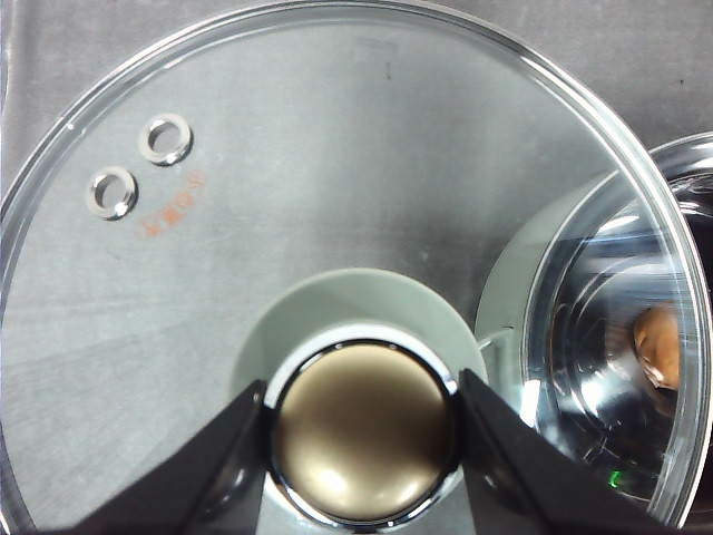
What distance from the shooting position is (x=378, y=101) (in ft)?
1.400

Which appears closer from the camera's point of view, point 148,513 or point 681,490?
point 148,513

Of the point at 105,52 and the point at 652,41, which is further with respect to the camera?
the point at 105,52

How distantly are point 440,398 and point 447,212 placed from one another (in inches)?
12.95

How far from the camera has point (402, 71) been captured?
429 millimetres

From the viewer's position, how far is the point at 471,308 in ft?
1.310

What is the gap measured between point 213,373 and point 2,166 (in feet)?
0.842

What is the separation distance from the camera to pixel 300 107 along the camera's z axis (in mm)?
429

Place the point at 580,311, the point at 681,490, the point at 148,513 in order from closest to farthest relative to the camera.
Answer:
the point at 148,513 < the point at 681,490 < the point at 580,311

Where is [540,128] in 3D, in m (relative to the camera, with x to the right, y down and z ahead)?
(0.139, -0.113, 0.415)

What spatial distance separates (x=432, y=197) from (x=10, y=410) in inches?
14.90

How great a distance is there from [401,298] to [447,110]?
13.41 inches

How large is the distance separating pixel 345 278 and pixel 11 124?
458mm

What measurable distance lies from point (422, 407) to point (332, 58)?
0.400m

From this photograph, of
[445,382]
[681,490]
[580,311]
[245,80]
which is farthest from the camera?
[245,80]

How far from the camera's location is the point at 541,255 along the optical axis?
0.865ft

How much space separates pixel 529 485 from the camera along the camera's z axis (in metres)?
0.067

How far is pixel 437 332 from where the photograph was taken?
0.116 metres

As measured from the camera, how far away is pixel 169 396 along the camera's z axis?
402 millimetres

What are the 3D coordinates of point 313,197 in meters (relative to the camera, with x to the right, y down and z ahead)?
(-0.047, -0.057, 0.418)

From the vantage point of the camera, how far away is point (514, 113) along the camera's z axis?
419 millimetres

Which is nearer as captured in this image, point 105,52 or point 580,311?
point 580,311

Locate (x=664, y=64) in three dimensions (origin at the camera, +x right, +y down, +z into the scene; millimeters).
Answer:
(240, -166, 415)
